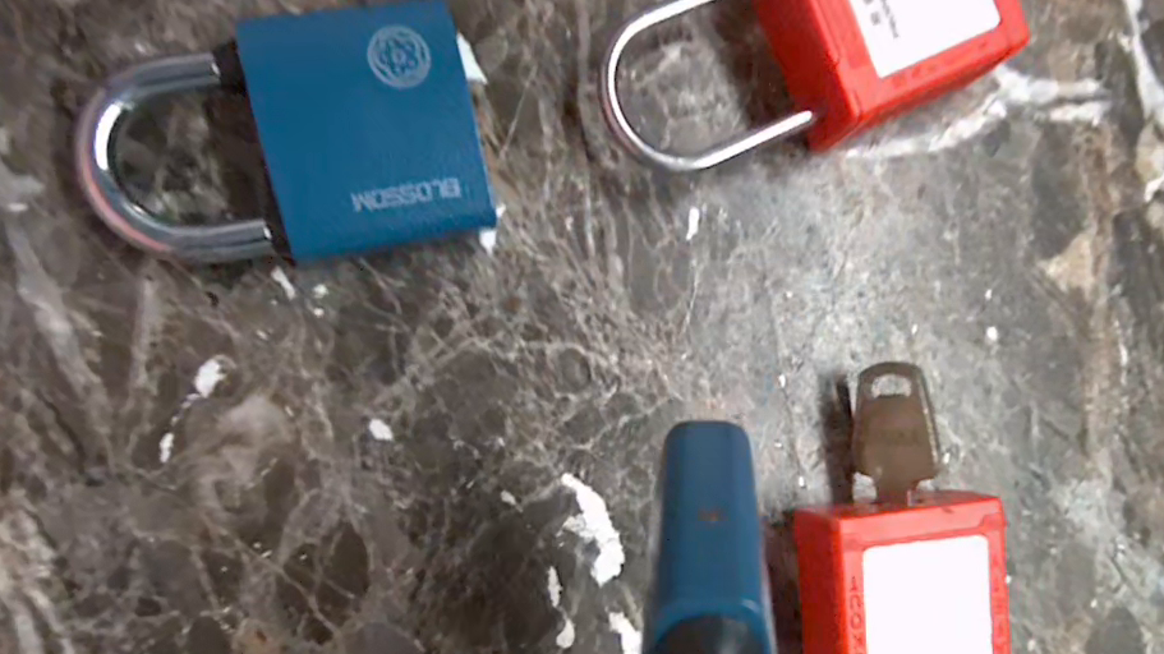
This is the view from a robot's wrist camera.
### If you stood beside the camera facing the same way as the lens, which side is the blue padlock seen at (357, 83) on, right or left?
Left

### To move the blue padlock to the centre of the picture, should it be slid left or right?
Right

